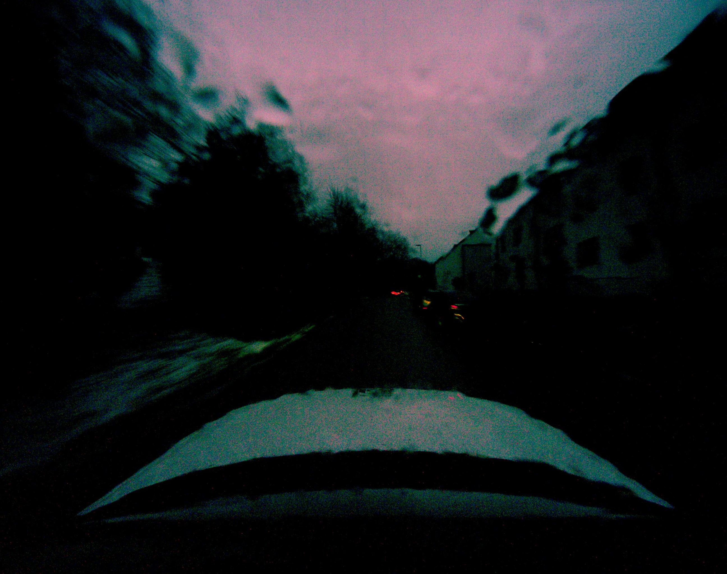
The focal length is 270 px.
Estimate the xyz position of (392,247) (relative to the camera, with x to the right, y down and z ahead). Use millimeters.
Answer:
(2307, -3636, 26463)

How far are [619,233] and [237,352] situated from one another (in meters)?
16.4

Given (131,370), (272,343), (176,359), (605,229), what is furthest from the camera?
(605,229)

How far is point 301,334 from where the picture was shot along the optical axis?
8927mm

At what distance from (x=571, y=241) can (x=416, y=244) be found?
22.8 metres

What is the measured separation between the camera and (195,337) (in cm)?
661

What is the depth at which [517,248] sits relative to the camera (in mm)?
22464

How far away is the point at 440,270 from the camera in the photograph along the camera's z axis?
4089cm

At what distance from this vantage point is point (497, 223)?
26333 mm

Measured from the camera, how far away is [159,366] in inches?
184

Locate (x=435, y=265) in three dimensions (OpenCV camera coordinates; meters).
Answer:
(10.15, -2.93, 41.17)

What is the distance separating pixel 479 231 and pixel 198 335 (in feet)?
132

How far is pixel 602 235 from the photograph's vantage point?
44.8ft

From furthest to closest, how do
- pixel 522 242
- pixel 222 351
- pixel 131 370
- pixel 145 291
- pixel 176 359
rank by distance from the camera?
1. pixel 522 242
2. pixel 145 291
3. pixel 222 351
4. pixel 176 359
5. pixel 131 370

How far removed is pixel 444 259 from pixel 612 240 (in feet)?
91.5

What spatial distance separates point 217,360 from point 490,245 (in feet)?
130

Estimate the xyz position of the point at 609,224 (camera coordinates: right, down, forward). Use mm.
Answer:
(11691, -2946, 13226)

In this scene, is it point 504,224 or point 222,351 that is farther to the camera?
point 504,224

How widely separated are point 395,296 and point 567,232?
5115 cm

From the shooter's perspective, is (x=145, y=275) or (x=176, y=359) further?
(x=145, y=275)

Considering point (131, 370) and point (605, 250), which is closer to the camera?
point (131, 370)

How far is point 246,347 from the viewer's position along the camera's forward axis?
626 cm

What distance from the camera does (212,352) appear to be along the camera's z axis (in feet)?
18.6
